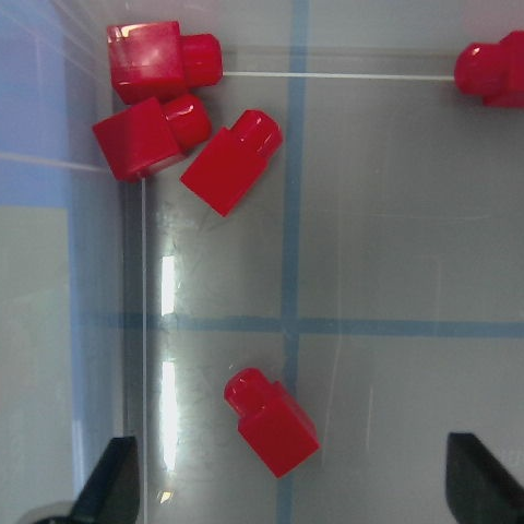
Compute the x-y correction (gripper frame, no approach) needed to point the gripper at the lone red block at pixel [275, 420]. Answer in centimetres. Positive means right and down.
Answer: [0.1, 4.4]
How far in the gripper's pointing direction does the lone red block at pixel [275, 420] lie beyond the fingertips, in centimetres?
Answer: 12.0
